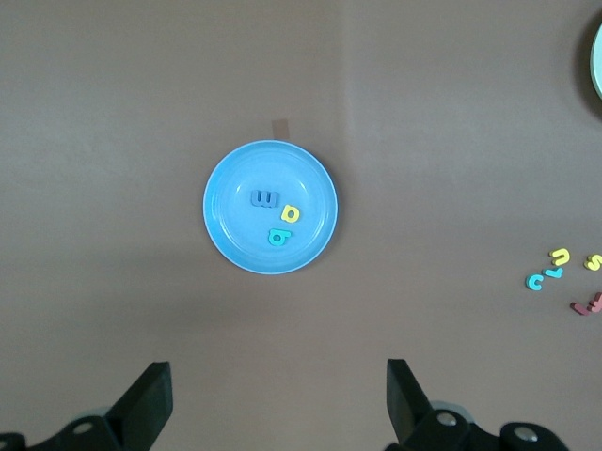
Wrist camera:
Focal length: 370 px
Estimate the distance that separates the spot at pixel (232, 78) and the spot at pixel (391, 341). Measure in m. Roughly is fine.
~0.47 m
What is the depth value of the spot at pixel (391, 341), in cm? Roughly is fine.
~58 cm
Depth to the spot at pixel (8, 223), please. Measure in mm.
~564 mm
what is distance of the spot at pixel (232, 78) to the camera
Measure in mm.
~537 mm
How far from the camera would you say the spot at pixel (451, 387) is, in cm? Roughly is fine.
~59 cm
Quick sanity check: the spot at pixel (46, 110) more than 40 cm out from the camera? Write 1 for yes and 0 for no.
1
